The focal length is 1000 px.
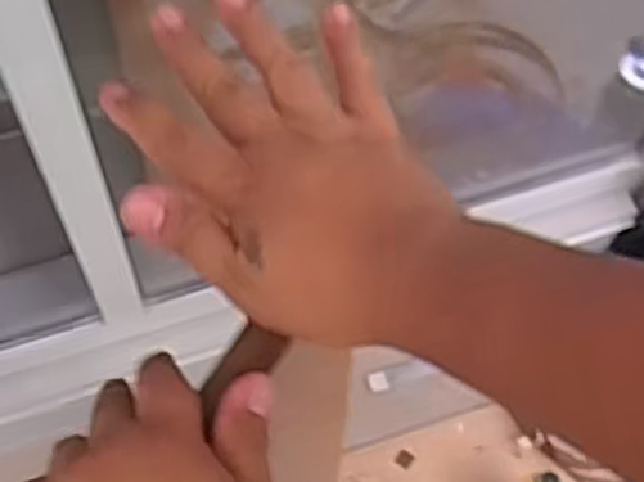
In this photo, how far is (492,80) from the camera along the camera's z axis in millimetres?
1564

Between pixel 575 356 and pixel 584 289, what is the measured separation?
0.022 meters

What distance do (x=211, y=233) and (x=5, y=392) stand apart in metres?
1.035

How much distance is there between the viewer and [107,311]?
113.3 centimetres

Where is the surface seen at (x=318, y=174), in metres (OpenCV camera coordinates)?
(-0.002, -0.026, 0.394)

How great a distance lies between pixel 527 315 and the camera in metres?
0.337

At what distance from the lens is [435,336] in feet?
1.172

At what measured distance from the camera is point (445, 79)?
1.581 meters

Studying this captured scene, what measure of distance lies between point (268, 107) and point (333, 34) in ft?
0.171

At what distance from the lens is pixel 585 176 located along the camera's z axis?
1.353 meters

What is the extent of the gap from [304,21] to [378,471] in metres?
0.717

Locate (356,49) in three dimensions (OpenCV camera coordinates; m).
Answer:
(0.014, -0.082, 0.441)

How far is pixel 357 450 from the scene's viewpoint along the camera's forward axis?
1.324 meters

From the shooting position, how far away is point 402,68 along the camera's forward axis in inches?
62.53

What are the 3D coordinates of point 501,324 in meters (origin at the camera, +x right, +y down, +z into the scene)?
(0.060, 0.028, 0.341)

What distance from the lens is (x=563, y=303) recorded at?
1.095 feet
